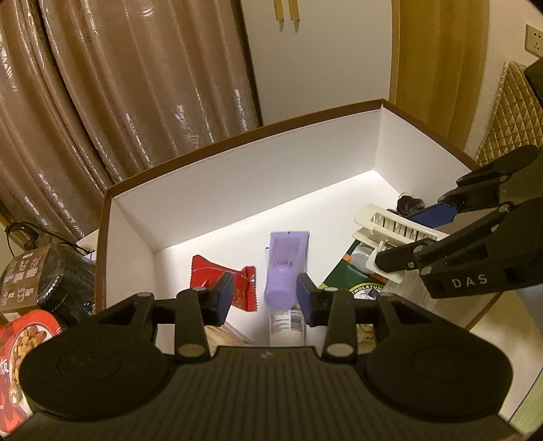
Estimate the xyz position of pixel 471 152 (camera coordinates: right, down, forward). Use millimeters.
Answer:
(736, -229, 664)

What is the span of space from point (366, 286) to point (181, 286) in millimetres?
204

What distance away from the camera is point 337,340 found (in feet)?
0.21

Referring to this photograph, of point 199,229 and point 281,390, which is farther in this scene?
point 199,229

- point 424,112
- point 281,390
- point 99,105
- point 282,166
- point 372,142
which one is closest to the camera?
point 281,390

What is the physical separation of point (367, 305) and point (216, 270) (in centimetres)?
17.5

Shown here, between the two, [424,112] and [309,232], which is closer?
[309,232]

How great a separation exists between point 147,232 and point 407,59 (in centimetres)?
53.0

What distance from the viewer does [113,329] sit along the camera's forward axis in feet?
0.20

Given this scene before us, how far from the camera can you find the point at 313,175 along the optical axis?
0.32 m

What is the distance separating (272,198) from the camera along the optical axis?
1.041 feet

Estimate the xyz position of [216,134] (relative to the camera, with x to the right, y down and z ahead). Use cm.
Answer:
(-24.9, -41.2, 121.4)

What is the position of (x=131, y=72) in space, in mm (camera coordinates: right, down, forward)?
(-581, -621, 849)

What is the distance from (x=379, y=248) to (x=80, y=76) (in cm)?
118.6

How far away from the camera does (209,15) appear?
0.78 meters

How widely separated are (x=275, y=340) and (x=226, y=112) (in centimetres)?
114.3

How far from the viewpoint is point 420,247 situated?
140 millimetres

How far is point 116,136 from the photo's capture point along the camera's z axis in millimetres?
999

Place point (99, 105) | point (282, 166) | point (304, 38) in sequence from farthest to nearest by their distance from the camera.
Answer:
1. point (99, 105)
2. point (304, 38)
3. point (282, 166)

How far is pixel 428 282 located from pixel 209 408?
12.2 cm

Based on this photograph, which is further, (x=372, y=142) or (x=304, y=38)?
(x=304, y=38)

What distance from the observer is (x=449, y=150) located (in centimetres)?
20.4

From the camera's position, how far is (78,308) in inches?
8.02
